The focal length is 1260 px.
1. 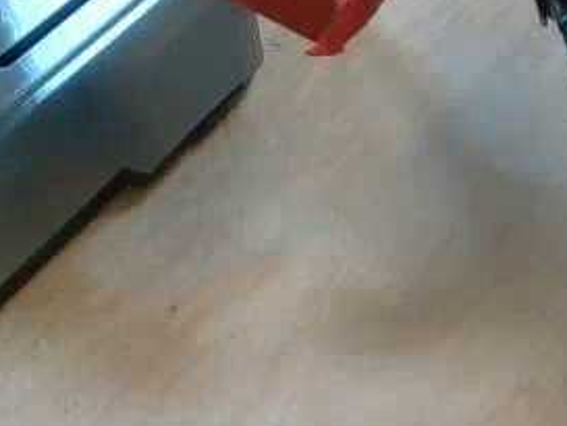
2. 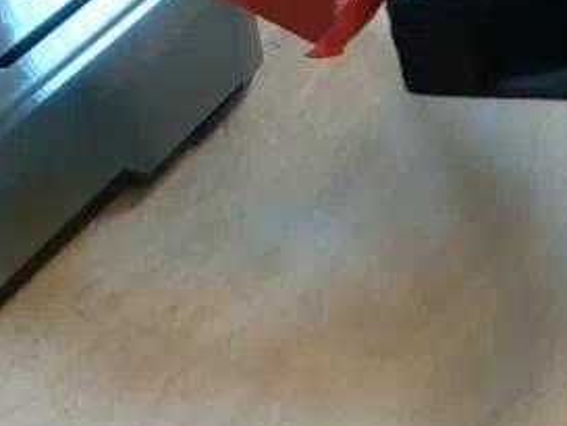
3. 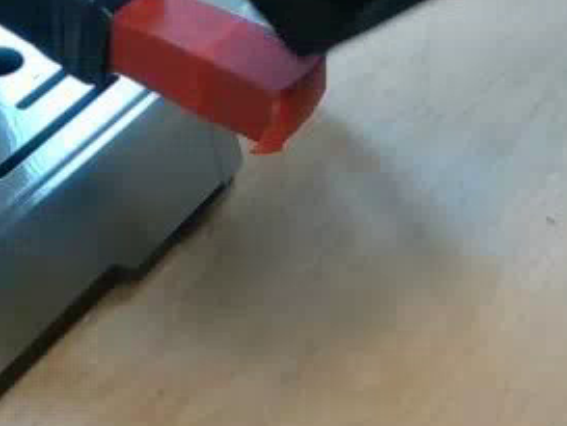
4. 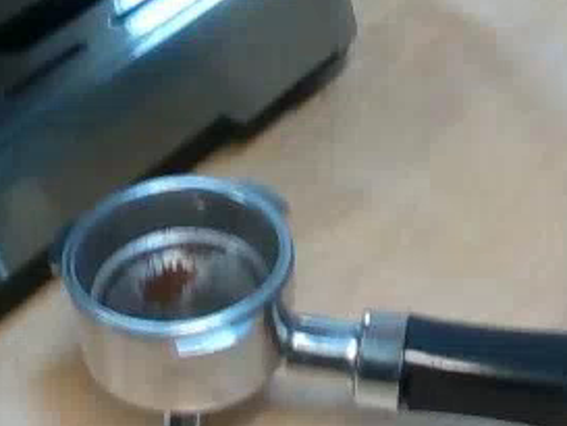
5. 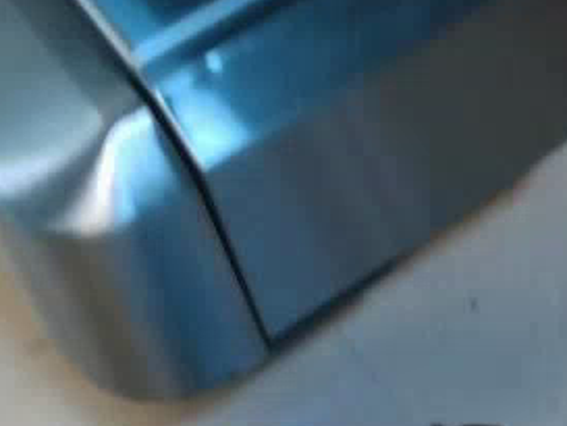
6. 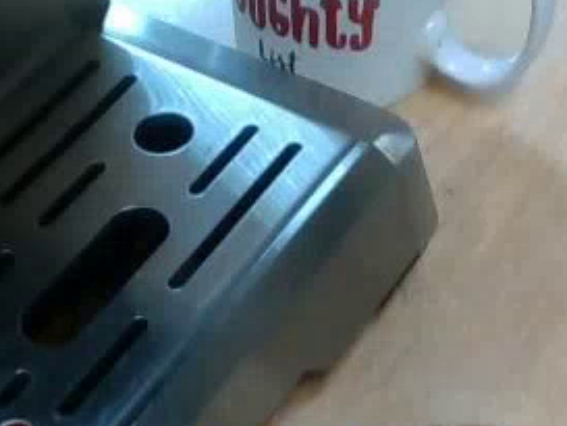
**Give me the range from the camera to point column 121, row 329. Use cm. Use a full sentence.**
The camera sees point column 121, row 329 at a depth of 33.9 cm.

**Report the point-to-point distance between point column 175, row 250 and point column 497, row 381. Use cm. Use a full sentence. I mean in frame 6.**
The segment joining point column 175, row 250 and point column 497, row 381 has a length of 11.2 cm.

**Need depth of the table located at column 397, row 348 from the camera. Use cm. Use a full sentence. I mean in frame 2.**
The table located at column 397, row 348 is at a depth of 37.5 cm.

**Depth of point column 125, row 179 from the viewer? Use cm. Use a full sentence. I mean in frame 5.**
The camera sees point column 125, row 179 at a depth of 14.9 cm.

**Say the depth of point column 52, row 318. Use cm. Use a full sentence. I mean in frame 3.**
Seen from the camera, point column 52, row 318 lies at a depth of 39.1 cm.

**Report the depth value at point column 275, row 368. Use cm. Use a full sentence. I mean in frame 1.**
The distance from the camera to point column 275, row 368 is 36.4 cm.

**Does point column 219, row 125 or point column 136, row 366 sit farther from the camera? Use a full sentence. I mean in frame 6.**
From the camera's viewpoint, the farther of point column 219, row 125 and point column 136, row 366 is point column 219, row 125.

